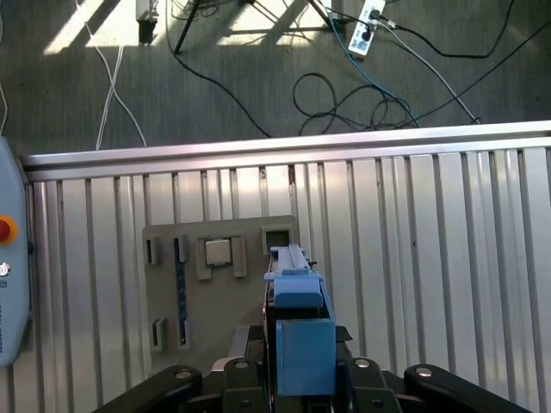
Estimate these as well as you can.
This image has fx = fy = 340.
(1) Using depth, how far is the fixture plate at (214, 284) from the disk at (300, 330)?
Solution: Around 34.8cm.
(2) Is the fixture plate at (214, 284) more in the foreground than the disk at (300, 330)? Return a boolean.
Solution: false
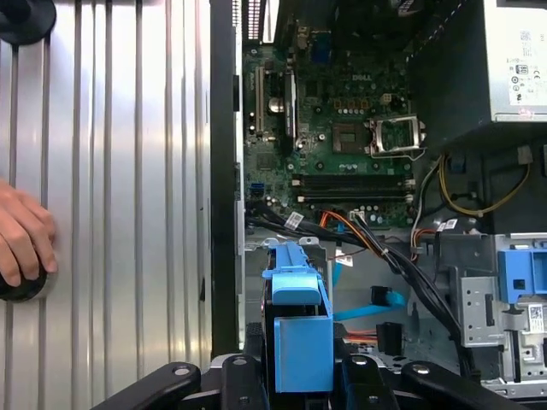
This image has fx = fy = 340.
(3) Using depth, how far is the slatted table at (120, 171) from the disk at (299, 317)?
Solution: Around 39.3cm.
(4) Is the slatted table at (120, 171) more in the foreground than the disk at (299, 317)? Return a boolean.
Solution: false
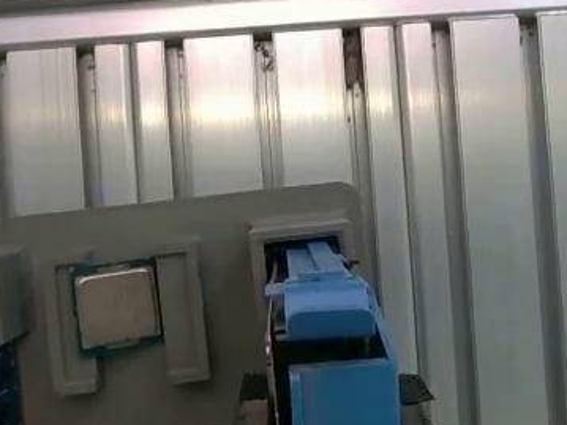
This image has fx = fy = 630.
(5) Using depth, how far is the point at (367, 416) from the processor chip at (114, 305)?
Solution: Around 16.5cm.
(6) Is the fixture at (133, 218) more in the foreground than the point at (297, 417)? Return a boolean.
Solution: false
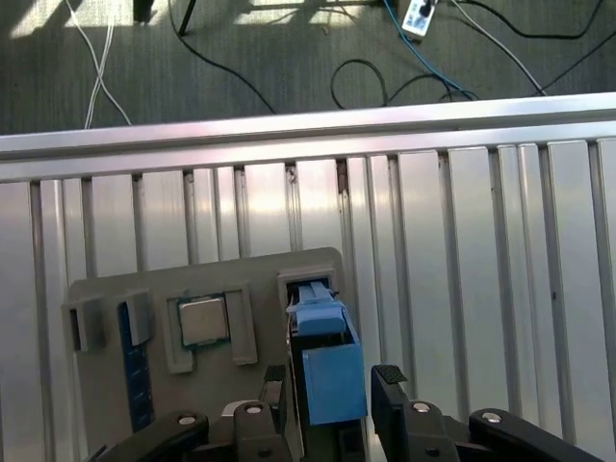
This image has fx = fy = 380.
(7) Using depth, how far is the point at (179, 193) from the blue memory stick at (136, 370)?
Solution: Around 13.2cm.
